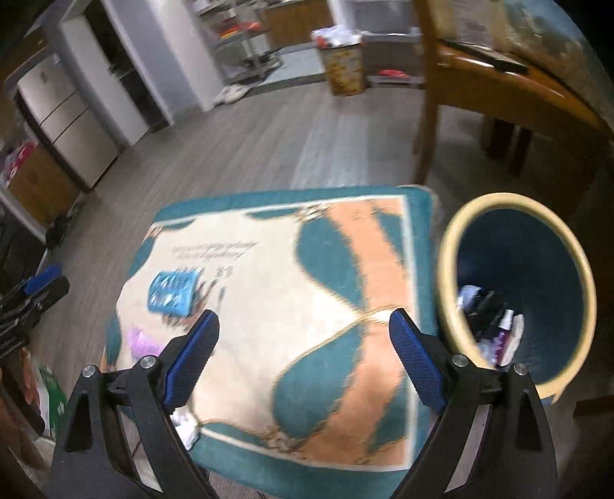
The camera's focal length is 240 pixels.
Find the distance between the spot at column 439, row 182 and the camera.
Answer: 59.5 centimetres
Is the spot at column 377, row 190 less than 10 centimetres from the camera? Write 1 for yes and 0 for no.
Answer: 0
Pick the farther one: the spot at column 145, row 172 or the spot at column 400, row 115.
Answer: the spot at column 145, row 172
I'd like the distance from the camera to the spot at column 252, row 285.
Answer: 29.5 centimetres
Is the distance from the camera to the spot at column 301, row 66 smaller than the distance from the camera to the spot at column 388, row 218? Write 1 for yes and 0 for no.
Answer: 0
Straight-line distance, the spot at column 145, row 172 to the spot at column 400, row 115?
Answer: 149.6 centimetres
